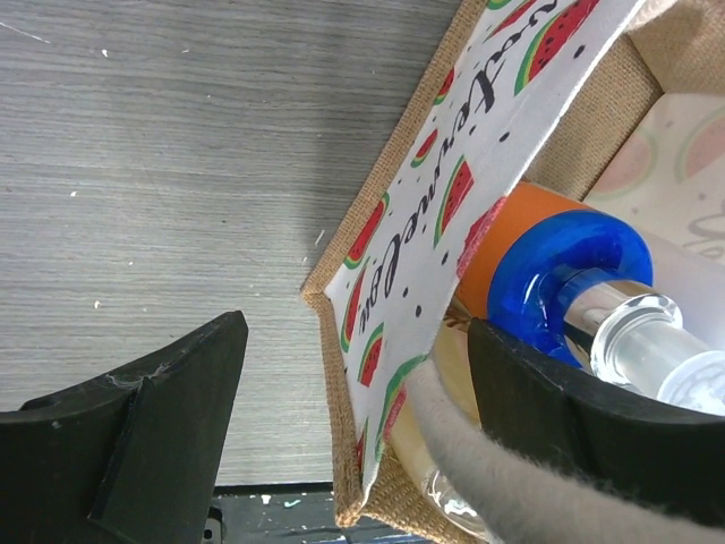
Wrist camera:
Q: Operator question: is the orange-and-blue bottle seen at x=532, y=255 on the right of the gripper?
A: Yes
